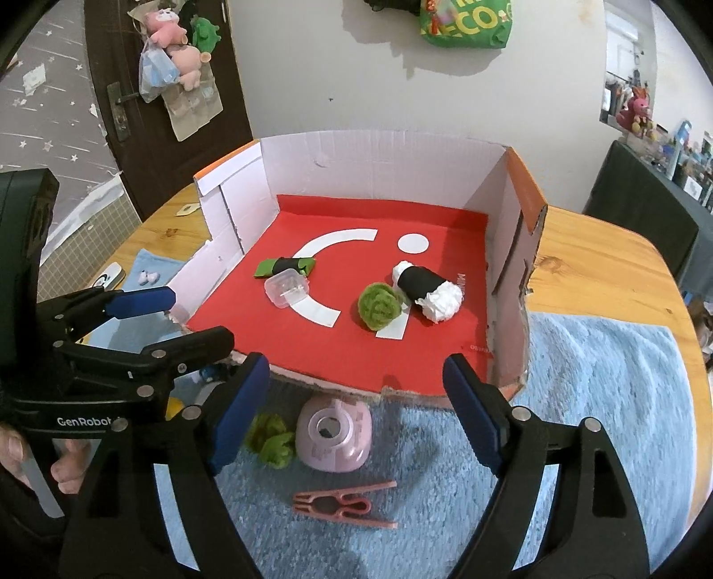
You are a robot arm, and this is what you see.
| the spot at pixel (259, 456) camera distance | 0.150 m |
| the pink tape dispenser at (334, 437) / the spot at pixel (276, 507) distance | 0.066 m |
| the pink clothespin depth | 0.116 m |
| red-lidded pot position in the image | Red-lidded pot not visible |
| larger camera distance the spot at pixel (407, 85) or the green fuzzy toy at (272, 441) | The spot at pixel (407, 85) |
